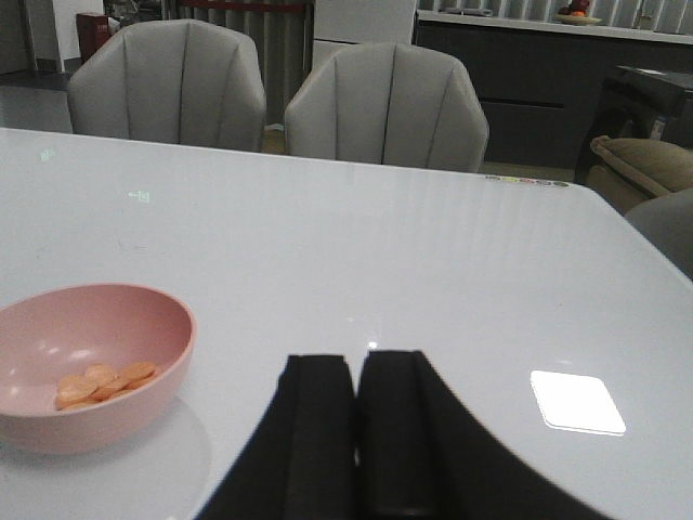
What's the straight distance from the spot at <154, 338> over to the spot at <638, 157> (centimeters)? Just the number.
155
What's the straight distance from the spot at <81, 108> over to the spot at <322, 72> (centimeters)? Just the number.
59
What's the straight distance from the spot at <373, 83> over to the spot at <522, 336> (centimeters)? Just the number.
96
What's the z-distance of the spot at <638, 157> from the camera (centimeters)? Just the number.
154
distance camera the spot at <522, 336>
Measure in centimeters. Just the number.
48
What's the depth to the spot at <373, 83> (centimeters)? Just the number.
131
